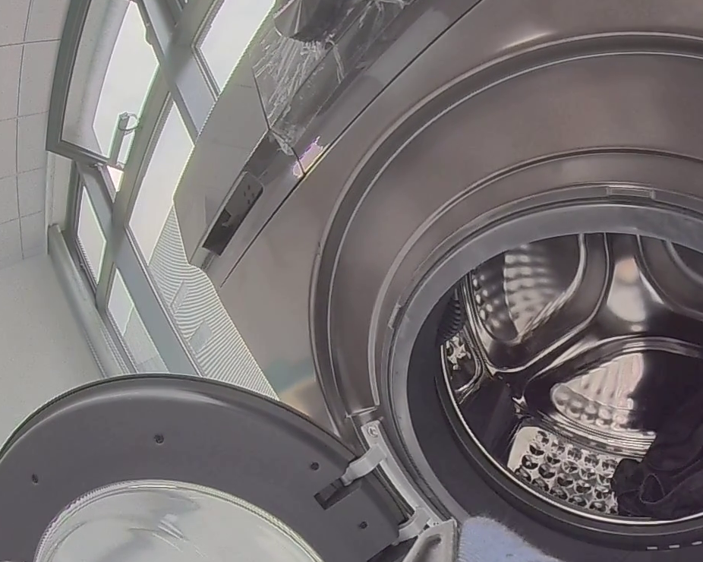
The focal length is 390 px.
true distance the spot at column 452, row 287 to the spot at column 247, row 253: 19.5 cm.
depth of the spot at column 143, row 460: 29.2 cm.
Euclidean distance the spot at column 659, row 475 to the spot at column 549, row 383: 26.7 cm.
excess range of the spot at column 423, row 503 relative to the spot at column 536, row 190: 14.1 cm.
